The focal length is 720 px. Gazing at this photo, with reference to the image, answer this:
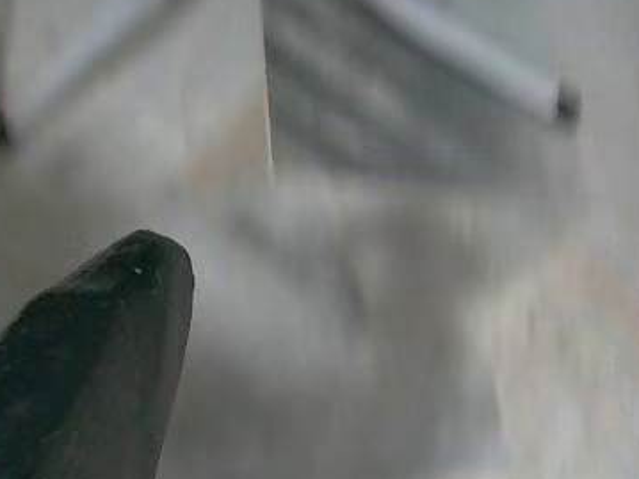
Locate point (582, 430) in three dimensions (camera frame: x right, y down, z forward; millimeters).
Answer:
(231, 167, 618)

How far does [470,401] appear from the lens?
2.077 ft

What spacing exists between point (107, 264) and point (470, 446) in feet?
1.93

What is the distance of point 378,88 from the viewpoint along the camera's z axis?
0.74m

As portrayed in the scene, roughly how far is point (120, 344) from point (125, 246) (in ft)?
0.07

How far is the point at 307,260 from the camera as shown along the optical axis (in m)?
0.69

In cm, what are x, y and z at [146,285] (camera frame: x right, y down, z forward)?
(-1.9, 0.5, 8.4)

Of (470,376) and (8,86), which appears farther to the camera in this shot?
(8,86)

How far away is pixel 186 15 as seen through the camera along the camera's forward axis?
0.80 m

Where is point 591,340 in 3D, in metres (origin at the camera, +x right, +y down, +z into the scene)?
(0.246, 0.092, 0.636)

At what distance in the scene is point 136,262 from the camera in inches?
3.47

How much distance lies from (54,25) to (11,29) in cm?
5.3

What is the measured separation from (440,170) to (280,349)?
0.23 metres

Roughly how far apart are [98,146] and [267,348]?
0.964 feet

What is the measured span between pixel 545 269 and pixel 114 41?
20.34 inches

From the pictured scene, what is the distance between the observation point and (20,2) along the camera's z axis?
2.805ft

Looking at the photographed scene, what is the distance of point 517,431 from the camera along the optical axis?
0.62 meters

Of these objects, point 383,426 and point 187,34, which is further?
point 187,34

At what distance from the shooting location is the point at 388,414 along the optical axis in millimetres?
638

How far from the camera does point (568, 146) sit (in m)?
0.70

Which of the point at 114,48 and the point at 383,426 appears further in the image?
the point at 114,48
